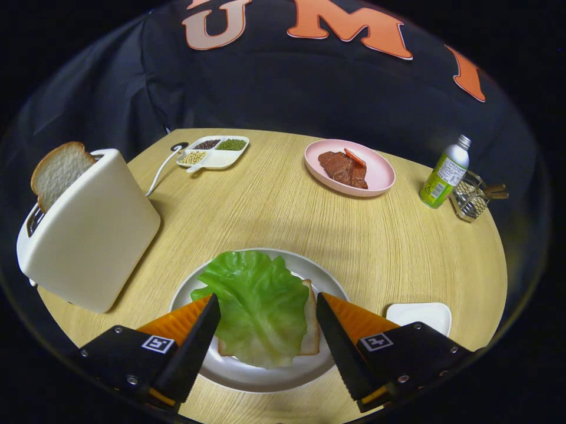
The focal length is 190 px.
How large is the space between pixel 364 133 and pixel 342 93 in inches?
6.42

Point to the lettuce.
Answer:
[254,303]

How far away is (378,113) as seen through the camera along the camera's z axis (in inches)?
18.44

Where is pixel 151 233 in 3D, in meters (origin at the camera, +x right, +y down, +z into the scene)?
(-0.188, 0.034, 0.232)

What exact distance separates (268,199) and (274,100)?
1.539 ft

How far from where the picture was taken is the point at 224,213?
302 mm

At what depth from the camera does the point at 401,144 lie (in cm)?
51.5

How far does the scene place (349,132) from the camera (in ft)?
1.837

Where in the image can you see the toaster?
(89, 235)

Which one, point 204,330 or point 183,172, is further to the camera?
point 183,172

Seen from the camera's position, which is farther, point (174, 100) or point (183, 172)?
point (174, 100)

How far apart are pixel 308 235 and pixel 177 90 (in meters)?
0.916

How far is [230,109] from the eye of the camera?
638 millimetres

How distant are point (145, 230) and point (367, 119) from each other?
0.648 metres

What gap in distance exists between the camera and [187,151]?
16.34 inches

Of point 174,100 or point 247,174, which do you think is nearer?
point 247,174

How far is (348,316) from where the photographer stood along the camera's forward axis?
10.2cm

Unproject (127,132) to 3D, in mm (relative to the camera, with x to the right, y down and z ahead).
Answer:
(-676, -420, 575)

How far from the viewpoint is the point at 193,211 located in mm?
299
